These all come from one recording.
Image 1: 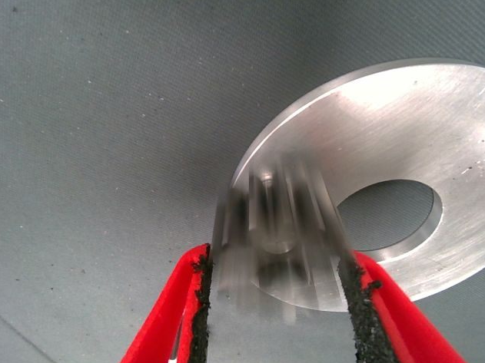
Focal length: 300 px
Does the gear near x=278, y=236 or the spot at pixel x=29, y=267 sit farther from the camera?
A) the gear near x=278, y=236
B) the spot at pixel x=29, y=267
B
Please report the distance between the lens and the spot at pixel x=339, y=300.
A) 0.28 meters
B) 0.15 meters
B
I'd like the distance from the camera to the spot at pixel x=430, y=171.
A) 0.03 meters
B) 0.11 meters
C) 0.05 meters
B
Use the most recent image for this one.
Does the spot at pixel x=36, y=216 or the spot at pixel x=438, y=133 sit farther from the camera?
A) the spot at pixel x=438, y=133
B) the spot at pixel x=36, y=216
B
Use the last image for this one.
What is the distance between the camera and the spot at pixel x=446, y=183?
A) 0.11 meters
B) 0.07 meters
A
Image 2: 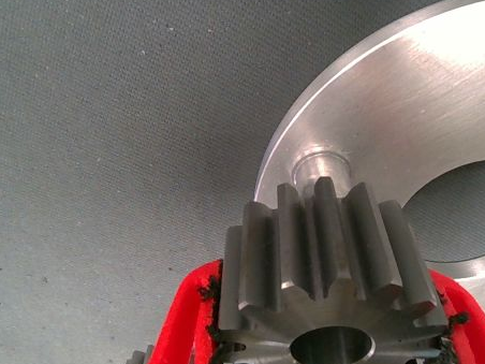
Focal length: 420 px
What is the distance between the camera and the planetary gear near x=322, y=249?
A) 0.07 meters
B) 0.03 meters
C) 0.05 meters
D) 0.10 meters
A
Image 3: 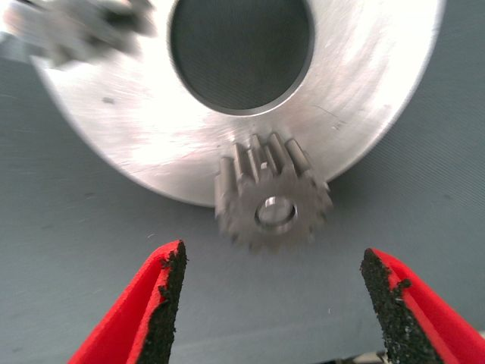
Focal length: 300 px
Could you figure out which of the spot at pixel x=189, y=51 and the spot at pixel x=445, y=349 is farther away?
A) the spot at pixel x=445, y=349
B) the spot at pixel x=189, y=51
B
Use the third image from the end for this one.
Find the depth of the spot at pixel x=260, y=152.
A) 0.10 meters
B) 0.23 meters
A
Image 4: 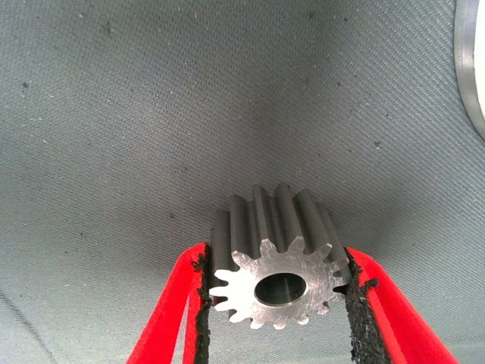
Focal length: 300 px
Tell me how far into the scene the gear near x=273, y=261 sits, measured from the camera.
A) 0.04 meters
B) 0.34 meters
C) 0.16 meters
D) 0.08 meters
D
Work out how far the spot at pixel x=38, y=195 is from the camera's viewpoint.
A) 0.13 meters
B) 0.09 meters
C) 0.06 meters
B
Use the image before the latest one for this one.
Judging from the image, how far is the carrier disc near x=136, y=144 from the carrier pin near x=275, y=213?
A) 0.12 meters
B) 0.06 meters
B
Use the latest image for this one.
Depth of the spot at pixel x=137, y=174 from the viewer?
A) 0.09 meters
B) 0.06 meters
A
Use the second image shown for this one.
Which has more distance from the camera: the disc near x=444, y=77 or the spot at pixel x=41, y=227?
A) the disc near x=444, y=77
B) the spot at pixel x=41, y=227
B
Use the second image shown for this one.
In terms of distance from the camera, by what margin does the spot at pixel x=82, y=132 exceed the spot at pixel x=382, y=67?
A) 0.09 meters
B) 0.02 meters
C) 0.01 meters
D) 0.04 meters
B
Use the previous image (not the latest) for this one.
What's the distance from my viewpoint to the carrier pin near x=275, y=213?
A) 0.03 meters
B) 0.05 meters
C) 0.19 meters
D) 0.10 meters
D
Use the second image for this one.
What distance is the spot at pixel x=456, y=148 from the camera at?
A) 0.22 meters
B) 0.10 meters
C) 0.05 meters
B
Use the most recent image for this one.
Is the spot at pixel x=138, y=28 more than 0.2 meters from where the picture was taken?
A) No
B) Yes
A
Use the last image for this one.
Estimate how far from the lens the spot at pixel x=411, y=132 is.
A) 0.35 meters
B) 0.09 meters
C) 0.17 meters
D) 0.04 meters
B
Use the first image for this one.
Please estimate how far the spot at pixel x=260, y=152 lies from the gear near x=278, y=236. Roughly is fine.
0.03 meters
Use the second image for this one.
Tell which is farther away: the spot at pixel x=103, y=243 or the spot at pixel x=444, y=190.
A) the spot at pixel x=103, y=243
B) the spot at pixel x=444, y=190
A
